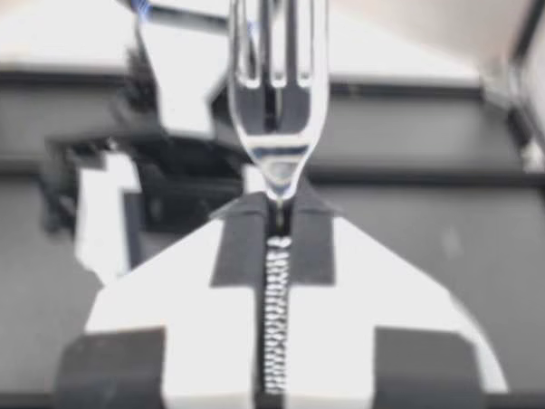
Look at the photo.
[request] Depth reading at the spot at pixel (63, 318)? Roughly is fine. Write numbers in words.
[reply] four hundred eighty-five millimetres
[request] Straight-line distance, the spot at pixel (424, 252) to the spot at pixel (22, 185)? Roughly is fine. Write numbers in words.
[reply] four hundred sixteen millimetres
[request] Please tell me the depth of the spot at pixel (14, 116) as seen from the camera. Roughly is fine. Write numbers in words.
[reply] six hundred sixty-five millimetres
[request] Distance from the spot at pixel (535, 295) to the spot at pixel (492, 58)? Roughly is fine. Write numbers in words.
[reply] three hundred ninety-one millimetres
